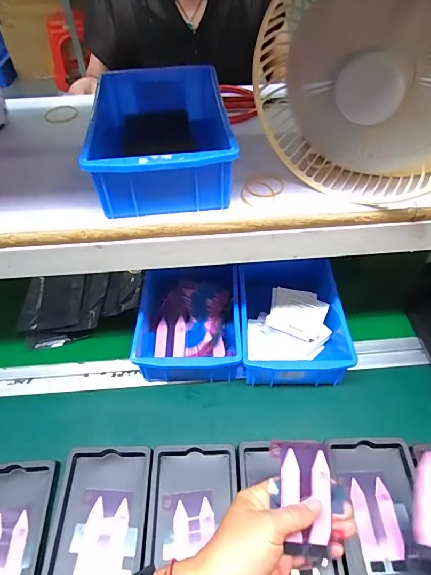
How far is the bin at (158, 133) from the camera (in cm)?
39.8
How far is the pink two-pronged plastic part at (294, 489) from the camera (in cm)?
33.8
